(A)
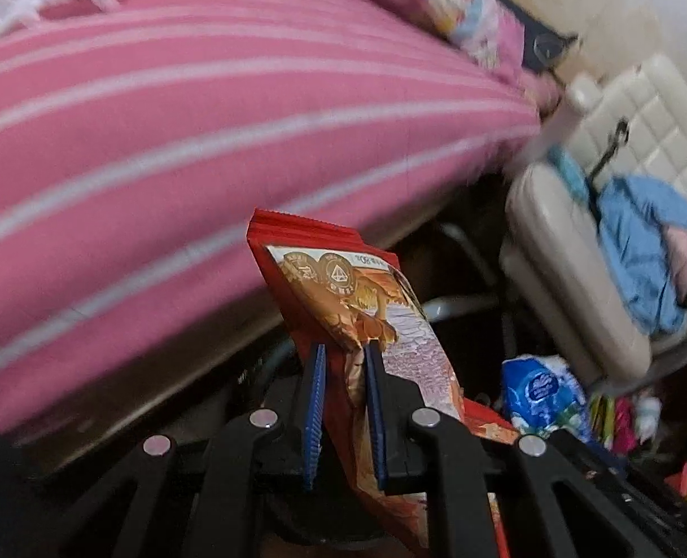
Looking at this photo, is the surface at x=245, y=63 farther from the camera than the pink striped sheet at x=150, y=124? yes
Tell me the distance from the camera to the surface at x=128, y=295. 169 mm
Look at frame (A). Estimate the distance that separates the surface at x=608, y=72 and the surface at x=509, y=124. 985 mm
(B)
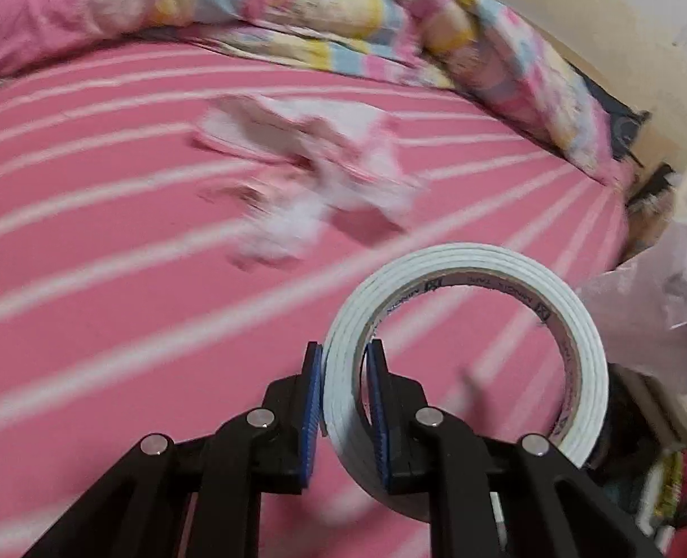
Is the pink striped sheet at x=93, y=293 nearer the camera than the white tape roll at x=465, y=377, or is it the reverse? the pink striped sheet
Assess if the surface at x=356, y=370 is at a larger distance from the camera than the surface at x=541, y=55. no
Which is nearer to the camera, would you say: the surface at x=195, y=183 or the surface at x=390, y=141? the surface at x=195, y=183
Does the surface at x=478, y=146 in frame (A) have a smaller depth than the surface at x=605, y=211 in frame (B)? yes
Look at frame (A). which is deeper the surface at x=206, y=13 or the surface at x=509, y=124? the surface at x=509, y=124
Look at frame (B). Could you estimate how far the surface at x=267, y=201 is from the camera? 256 mm
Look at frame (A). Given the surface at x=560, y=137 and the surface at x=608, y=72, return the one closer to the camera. the surface at x=560, y=137
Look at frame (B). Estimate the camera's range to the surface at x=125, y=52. 324 mm
